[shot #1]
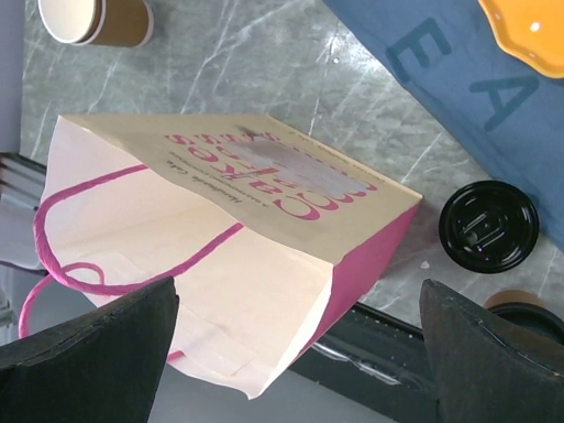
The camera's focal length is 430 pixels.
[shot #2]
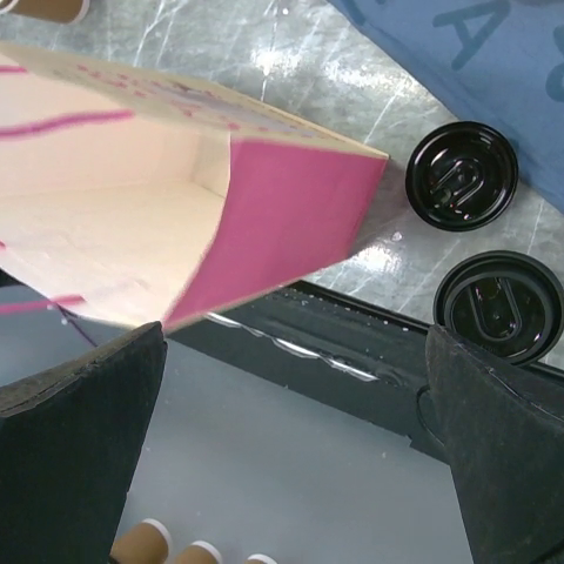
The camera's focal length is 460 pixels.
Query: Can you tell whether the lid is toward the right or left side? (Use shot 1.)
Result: Right
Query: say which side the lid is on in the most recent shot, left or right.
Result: Right
